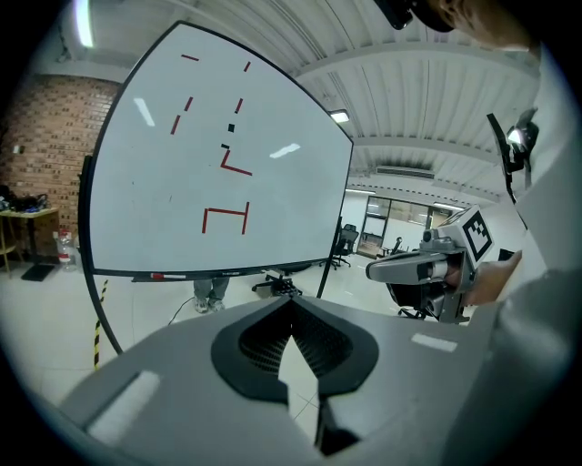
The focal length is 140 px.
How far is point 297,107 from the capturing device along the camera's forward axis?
0.507 meters

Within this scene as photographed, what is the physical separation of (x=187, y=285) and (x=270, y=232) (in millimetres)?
1728

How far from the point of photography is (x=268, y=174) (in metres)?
0.510

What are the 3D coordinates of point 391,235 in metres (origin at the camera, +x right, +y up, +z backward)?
(4.081, -0.141, -4.883)

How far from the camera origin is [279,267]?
0.670 m

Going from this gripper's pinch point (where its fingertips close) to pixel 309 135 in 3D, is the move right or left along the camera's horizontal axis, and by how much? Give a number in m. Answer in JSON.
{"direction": "right", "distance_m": 0.082}

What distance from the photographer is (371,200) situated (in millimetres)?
5290

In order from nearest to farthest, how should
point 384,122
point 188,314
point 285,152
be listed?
1. point 285,152
2. point 188,314
3. point 384,122

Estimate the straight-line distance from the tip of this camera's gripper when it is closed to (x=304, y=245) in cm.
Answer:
65.0

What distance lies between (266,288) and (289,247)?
4.880 feet

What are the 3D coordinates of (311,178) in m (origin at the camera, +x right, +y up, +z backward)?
(0.102, 0.272, -0.672)

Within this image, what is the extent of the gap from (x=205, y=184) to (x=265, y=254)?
36.1cm

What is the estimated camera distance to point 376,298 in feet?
7.472

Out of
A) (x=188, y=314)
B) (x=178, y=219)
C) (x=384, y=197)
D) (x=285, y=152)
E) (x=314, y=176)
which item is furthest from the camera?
(x=384, y=197)

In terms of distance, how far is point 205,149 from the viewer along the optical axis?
1.118ft

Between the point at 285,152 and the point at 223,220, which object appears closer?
the point at 223,220

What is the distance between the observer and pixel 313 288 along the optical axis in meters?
2.244

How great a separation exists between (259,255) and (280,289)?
1172 mm

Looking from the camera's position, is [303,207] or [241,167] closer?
[241,167]

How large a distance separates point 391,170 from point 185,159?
4.193m

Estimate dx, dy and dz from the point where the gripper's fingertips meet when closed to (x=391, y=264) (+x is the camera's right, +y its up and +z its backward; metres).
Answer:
(0.117, 0.013, -0.037)

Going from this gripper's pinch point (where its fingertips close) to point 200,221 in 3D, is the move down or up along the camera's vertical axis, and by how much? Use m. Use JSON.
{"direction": "up", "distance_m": 0.086}

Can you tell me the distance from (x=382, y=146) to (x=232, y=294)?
366.1 centimetres

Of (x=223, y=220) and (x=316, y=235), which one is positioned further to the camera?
(x=316, y=235)

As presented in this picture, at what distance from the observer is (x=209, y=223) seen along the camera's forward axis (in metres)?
0.409

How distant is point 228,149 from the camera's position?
0.388 m

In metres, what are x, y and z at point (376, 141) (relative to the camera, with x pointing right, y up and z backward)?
(1.670, 1.788, -2.172)
